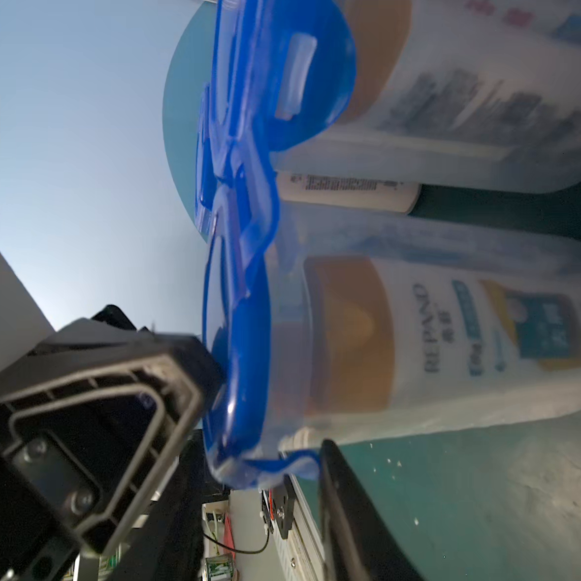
What's the left-right, up-down, front-back correction to get the jaws on the lid?
A) right 0.6 centimeters; down 9.0 centimeters; forward 2.8 centimeters B) right 0.6 centimeters; up 9.0 centimeters; forward 2.8 centimeters
B
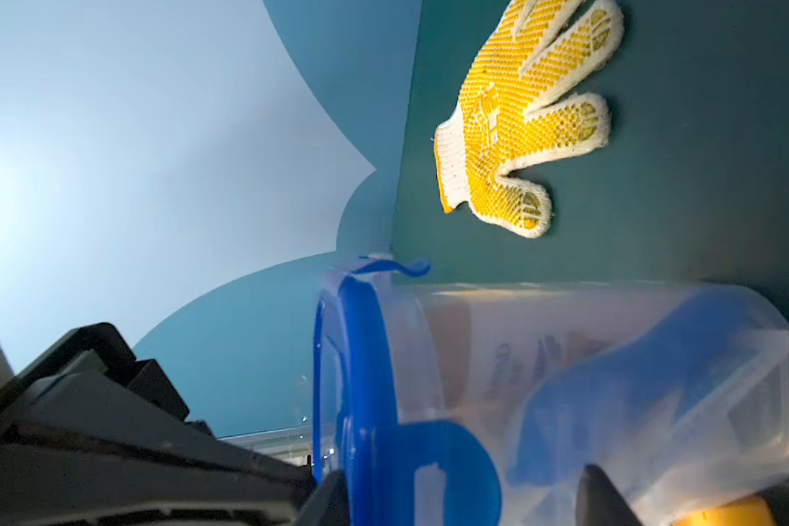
What's the left-right, up-down, front-back correction to get the jaws on the blue lid at 420,468?
left 0.7 centimeters; up 0.5 centimeters; forward 0.3 centimeters
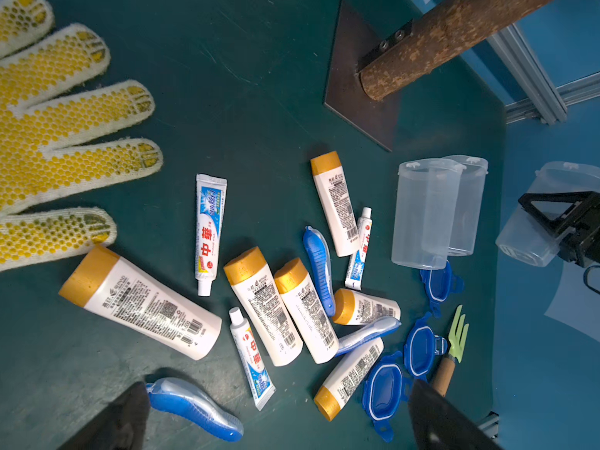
What's the left-right, up-down, front-back correction to get the jaws on the dark base plate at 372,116?
A) left 13.4 centimeters; up 6.7 centimeters; forward 33.8 centimeters B) right 13.4 centimeters; down 6.7 centimeters; forward 33.8 centimeters C) left 13.4 centimeters; down 6.7 centimeters; forward 33.8 centimeters D) right 13.4 centimeters; up 6.7 centimeters; forward 33.8 centimeters
D
